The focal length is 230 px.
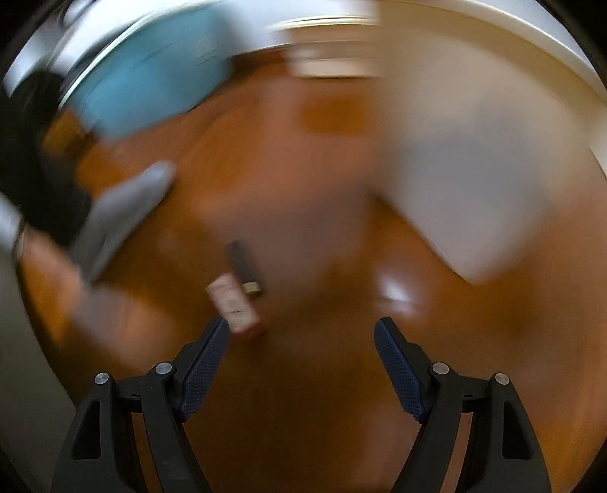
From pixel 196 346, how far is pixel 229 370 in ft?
0.54

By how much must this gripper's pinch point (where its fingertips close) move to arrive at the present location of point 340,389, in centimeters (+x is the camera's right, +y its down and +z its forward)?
(3.6, 9.0, 7.1)

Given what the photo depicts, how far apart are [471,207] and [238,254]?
265mm

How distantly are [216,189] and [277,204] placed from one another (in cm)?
12.6

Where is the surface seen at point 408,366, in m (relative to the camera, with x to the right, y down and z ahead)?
(0.041, 0.041, 0.076)

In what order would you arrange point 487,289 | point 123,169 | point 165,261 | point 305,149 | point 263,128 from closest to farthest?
point 487,289 → point 165,261 → point 305,149 → point 263,128 → point 123,169

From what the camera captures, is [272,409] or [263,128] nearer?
[272,409]

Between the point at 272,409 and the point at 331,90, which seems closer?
the point at 272,409

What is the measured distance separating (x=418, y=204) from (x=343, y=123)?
269mm

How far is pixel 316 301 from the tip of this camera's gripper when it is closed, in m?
0.12

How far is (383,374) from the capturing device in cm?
19.9

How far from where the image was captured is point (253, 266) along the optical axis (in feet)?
0.92

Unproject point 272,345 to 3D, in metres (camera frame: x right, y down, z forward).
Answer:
(-0.031, 0.090, 0.231)

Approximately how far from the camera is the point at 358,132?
37.2 centimetres

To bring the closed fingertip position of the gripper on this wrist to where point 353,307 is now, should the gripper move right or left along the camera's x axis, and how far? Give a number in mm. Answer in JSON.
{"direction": "right", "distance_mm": 52}

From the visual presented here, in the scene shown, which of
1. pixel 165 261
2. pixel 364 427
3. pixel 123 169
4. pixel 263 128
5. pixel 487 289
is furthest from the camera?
pixel 123 169

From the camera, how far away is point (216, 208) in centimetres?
33.8

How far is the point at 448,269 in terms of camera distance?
0.761 feet

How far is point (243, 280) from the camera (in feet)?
0.88

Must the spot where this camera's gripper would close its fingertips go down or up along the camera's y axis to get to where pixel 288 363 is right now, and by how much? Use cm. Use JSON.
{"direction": "down", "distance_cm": 6.9}

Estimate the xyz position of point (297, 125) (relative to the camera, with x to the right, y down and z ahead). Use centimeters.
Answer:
(-1.0, -27.0, 41.3)

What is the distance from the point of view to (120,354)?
0.25 metres

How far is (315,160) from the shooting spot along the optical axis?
350 mm

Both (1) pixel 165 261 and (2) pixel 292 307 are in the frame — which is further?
(1) pixel 165 261

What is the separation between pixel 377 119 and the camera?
0.39 m

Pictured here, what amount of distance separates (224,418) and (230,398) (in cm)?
2.7

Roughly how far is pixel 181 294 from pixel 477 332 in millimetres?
366
